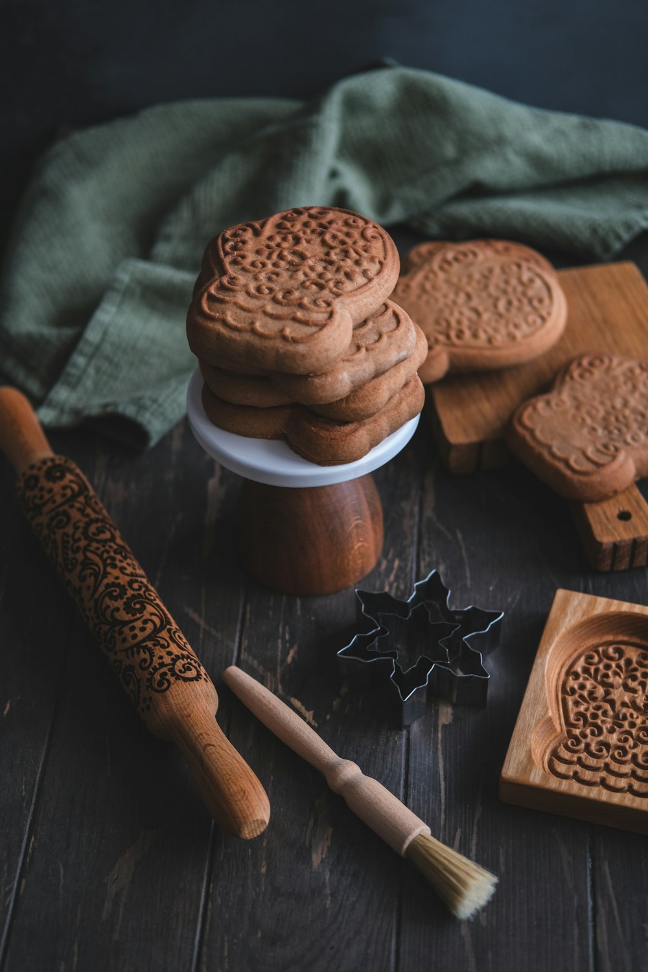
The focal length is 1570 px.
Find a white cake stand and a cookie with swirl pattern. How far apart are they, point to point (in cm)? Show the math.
White cake stand: at (299, 505), depth ≈ 77.8 cm
Cookie with swirl pattern: at (319, 427), depth ≈ 72.4 cm
Offset in the image plane ≈ 3.8 cm
Depth offset = 77.8 - 72.4 = 5.4 cm
Straight-line distance = sqrt(offset in the image plane^2 + depth offset^2) = sqrt(3.8^2 + 5.4^2) = 6.6 cm
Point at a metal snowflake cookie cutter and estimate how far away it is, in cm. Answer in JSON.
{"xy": [424, 645], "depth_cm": 78.6}
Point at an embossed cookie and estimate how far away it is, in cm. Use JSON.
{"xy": [346, 378], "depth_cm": 71.1}
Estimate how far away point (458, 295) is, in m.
0.914
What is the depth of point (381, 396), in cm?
72.3
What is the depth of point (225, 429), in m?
0.741
